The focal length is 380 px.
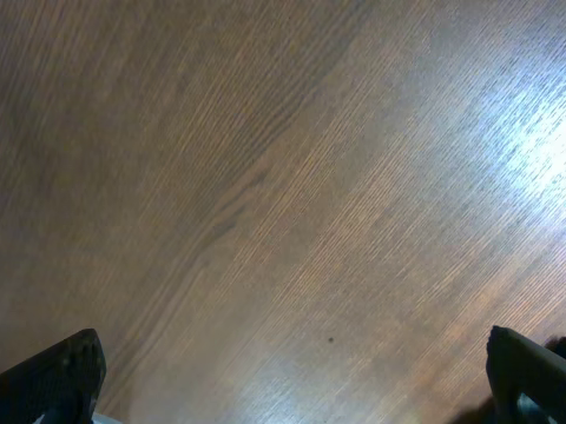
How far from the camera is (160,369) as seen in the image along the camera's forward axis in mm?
378

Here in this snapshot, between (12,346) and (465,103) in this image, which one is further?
(12,346)

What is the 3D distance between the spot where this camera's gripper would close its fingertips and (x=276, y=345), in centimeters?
28.4

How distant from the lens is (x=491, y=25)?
0.264 meters

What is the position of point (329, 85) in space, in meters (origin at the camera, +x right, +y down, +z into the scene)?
(0.035, -0.094, 0.282)

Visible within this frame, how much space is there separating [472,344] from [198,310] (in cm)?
25.7

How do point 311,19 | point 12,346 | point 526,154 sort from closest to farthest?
point 311,19
point 526,154
point 12,346

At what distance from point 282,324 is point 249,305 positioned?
0.036 meters

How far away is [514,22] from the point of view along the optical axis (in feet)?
0.864

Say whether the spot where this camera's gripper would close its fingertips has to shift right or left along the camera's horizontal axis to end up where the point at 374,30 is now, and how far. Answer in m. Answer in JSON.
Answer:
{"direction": "right", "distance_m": 0.064}

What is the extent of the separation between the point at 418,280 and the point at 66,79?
32.8 centimetres

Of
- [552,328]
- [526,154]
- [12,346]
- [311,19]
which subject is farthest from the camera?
[12,346]

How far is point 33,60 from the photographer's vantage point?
284 millimetres

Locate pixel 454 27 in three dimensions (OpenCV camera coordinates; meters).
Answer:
(0.121, -0.130, 0.266)

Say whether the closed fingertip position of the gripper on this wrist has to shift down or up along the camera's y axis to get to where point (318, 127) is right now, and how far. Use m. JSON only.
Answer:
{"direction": "up", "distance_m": 0.099}

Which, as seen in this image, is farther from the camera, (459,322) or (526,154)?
(459,322)

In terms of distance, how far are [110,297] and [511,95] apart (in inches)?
14.72

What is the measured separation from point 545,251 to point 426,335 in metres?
0.125

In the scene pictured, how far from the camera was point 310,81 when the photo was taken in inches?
11.10

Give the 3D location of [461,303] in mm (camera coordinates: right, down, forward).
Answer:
(160, 82, 340)

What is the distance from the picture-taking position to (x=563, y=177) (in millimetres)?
299

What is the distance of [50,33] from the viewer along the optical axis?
27.7cm

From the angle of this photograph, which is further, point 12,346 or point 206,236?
point 12,346

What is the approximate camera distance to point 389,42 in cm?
27.1

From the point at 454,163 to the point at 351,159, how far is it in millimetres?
81

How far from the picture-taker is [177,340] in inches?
14.38

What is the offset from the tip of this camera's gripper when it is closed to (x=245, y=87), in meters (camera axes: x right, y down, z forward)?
(-0.028, -0.127, 0.190)
